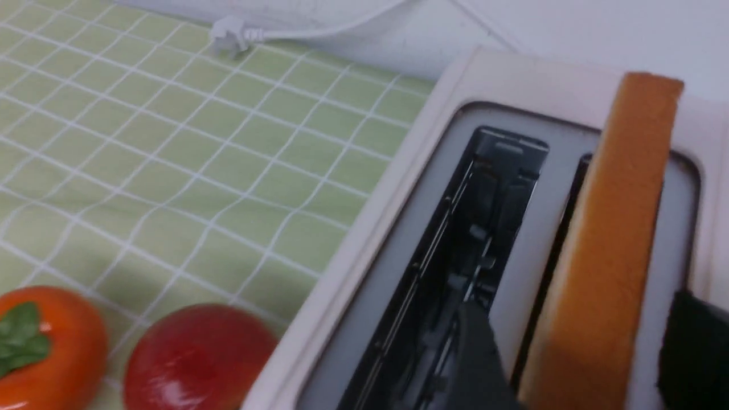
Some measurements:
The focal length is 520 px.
1. What's the distance to pixel (140,321) from the camera position? Answer in mm. Format: JSON
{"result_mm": 353}
2. What's the length of the vector from pixel (140,321) to pixel (143,113)? Answer in mm. Format: JSON
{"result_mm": 217}
3. Distance between pixel (620,359) and pixel (220,26) please
Answer in mm. Format: JSON
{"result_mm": 510}
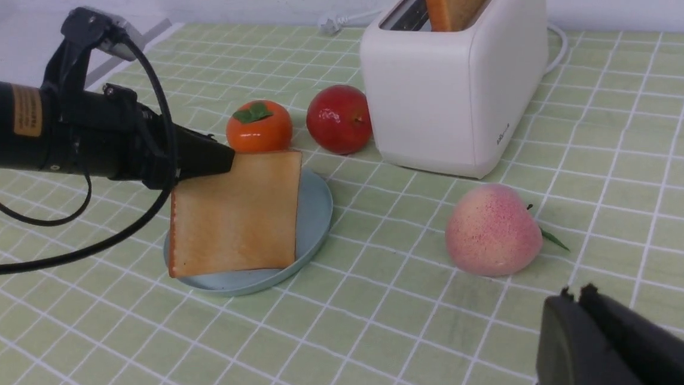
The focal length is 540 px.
4. What's the distance to pixel (579,156) from the camera position? Answer in mm. Format: JSON
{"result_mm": 557}
5. What's the length of the vector from pixel (579,156) to pixel (448,74)? Answer in mm. Format: JSON
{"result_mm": 186}
6. Distance between pixel (440,378) and pixel (683,78) please
Answer in mm. Format: JSON
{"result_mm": 460}
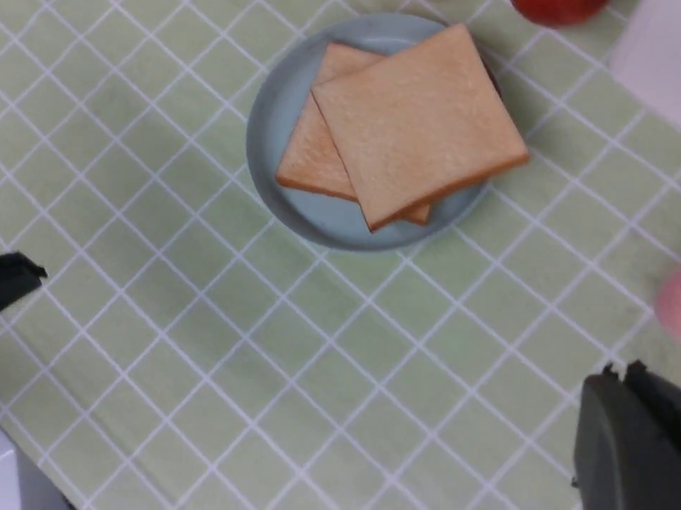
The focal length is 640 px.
7. What's the distance to pixel (182,117) from the camera position? Answer in mm. Format: JSON
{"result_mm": 518}
8. What's the length of the vector from pixel (587,122) to pixel (464,381)? Answer in mm. Format: JSON
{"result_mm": 202}
9. Distance between pixel (463,235) and pixel (304,280) please
Answer in mm. Format: JSON
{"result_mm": 118}
